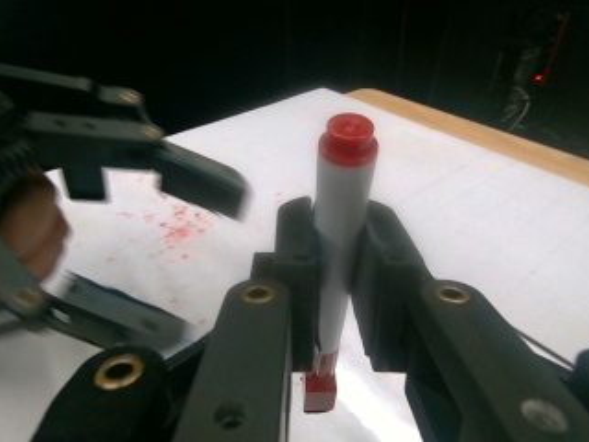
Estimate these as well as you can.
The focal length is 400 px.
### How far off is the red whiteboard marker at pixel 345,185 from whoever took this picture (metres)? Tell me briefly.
Depth: 0.079 m.

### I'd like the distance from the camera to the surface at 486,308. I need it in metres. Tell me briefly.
It's 0.067 m away.

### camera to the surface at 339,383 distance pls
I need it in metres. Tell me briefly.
The surface at 339,383 sits about 0.218 m away.

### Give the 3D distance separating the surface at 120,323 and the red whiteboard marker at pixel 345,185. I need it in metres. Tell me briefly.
Close to 0.077 m.

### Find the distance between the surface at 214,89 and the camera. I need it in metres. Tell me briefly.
Roughly 1.153 m from the viewpoint.

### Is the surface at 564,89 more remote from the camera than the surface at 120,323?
yep

